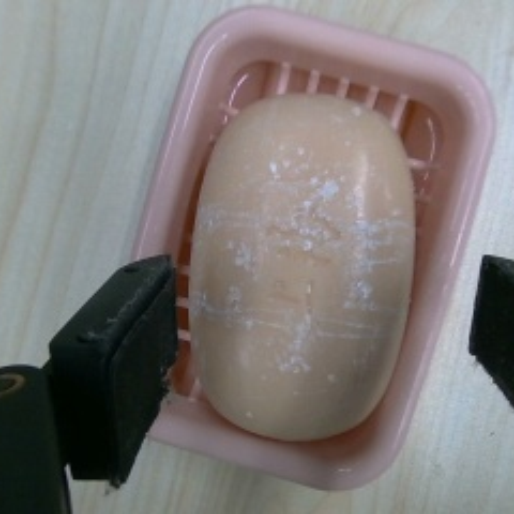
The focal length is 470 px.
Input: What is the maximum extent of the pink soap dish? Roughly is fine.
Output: about 123 mm
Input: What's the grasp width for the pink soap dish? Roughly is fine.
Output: about 87 mm
